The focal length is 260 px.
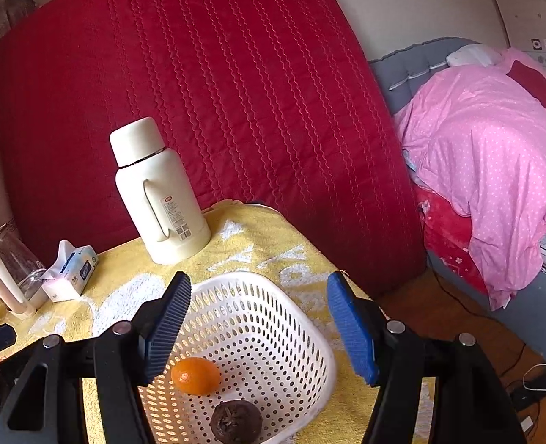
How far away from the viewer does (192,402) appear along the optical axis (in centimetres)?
19.0

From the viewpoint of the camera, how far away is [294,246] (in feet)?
1.290

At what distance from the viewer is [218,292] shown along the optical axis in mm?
241

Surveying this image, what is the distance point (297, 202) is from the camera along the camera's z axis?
966mm

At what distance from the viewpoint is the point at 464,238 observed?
81.0 centimetres

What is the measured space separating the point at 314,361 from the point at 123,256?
0.462 metres

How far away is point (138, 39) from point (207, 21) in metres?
0.292

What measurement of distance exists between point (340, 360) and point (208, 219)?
38.5 centimetres

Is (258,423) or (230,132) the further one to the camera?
(230,132)

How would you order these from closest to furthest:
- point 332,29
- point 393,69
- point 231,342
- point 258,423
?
1. point 258,423
2. point 231,342
3. point 332,29
4. point 393,69

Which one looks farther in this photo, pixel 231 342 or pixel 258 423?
pixel 231 342

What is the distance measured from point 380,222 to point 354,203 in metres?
0.155

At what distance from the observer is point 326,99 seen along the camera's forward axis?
3.057 ft

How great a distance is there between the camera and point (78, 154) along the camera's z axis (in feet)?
2.568

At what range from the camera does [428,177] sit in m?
1.005

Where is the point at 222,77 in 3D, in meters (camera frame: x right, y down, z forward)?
(-0.184, -0.540, 0.856)

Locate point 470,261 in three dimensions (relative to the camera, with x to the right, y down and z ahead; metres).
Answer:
(0.768, 0.160, 0.790)

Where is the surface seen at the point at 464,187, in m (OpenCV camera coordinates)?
(0.722, -0.119, 0.776)

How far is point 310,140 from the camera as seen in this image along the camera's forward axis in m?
0.943

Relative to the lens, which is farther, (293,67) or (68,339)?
(293,67)

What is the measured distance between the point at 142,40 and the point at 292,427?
1.177 metres

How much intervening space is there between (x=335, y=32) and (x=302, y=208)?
795 mm

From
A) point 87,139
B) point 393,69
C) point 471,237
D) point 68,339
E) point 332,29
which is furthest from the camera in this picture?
point 393,69
